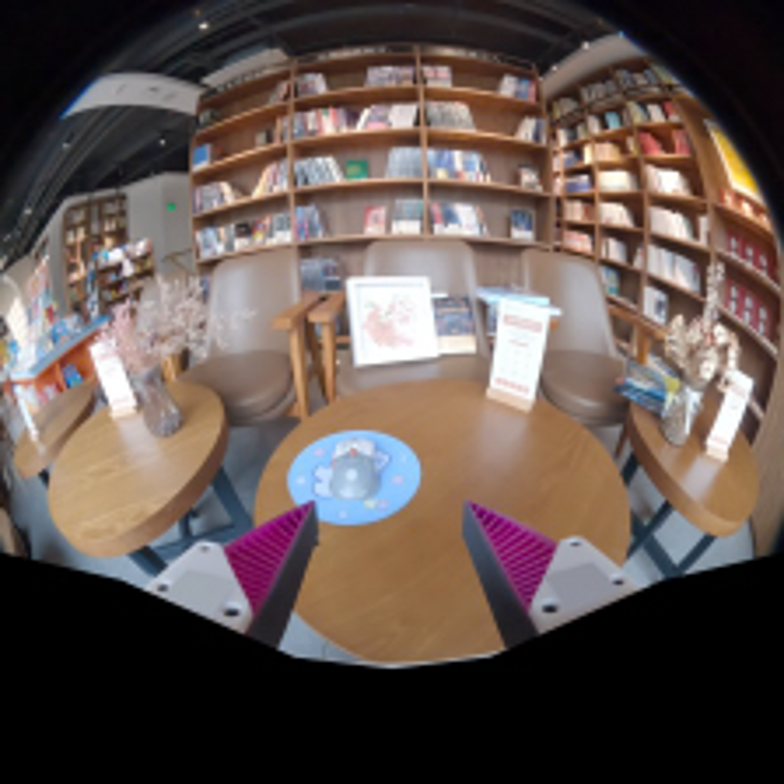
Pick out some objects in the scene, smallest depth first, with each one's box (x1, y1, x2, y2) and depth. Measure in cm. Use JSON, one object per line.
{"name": "gray computer mouse", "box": [329, 452, 378, 500], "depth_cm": 39.6}
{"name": "blue round mouse pad", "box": [287, 430, 420, 525], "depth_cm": 47.1}
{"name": "glass vase", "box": [130, 364, 182, 438], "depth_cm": 49.6}
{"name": "white sign stand", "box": [486, 298, 550, 413], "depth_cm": 54.1}
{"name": "brown leather chair", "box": [522, 248, 626, 427], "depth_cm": 96.0}
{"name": "white framed picture", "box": [346, 276, 438, 368], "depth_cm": 100.0}
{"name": "brown leather chair", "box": [178, 248, 318, 427], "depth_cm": 106.5}
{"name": "book", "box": [434, 298, 476, 354], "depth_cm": 107.5}
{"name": "brown leather chair", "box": [308, 238, 490, 402], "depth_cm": 110.4}
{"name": "book", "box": [518, 164, 542, 189], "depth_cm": 153.4}
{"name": "book", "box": [346, 158, 368, 182], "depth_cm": 169.1}
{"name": "book", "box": [511, 210, 536, 242], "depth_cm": 175.1}
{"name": "book", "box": [364, 206, 385, 234], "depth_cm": 190.4}

